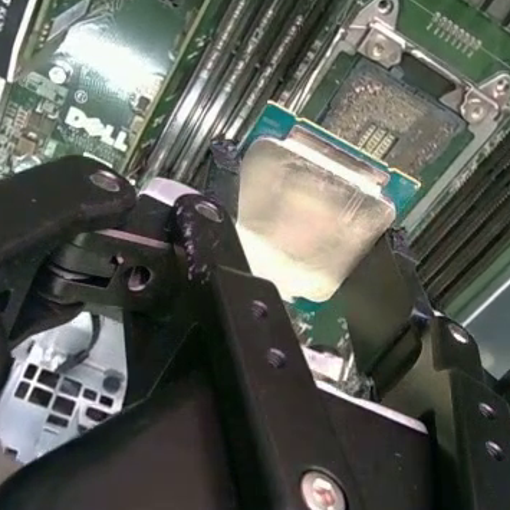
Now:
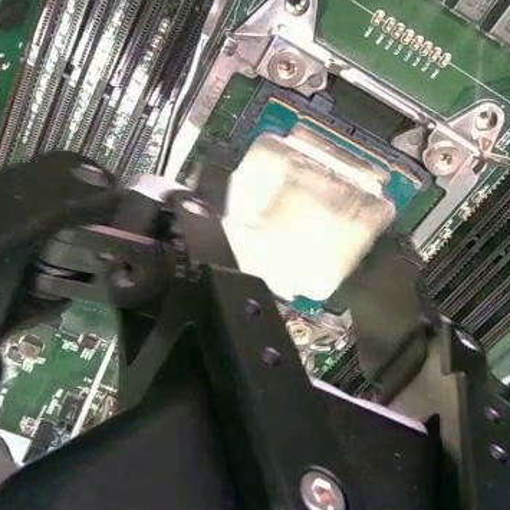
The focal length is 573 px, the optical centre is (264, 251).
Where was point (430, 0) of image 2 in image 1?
[470, 7]
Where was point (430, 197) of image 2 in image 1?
[463, 139]
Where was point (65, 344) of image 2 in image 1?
hidden
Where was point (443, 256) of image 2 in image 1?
[471, 182]
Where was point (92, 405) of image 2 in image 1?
hidden
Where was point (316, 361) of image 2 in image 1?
hidden
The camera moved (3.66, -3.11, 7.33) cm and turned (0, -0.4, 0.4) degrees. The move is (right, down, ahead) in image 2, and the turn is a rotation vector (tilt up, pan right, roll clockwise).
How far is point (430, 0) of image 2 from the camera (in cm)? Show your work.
Same point in image 1: (470, 7)
Lens distortion: small
Corrected for the turn = (470, 7) rotated by (0, 0.4, -0.4) degrees = (473, 5)
Parallax in x = 473 - 430 = 43 px
Pixels from centre = 473 - 264 = 209 px
Depth = (focal length * move right - pixels from centre * move ahead) / parallax = (573 * 3.66 - 209 * 7.33) / 43 = (2097.18 - 1531.97) / 43 = 565.21 / 43 = 13.1 cm
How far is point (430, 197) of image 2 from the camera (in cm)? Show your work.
Same point in image 1: (463, 139)
Lens distortion: small
Corrected for the turn = (463, 139) rotated by (0, 0.4, -0.4) degrees = (467, 137)
Parallax in y = 137 - 197 = -60 px
Pixels from centre = 137 - 251 = -114 px
Depth = (focal length * move down - pixels from centre * move ahead) / parallax = (573 * (-3.11) - (-114) * 7.33) / (-60) = (-1782.03 - (-835.62)) / (-60) = -946.41 / (-60) = 15.8 cm
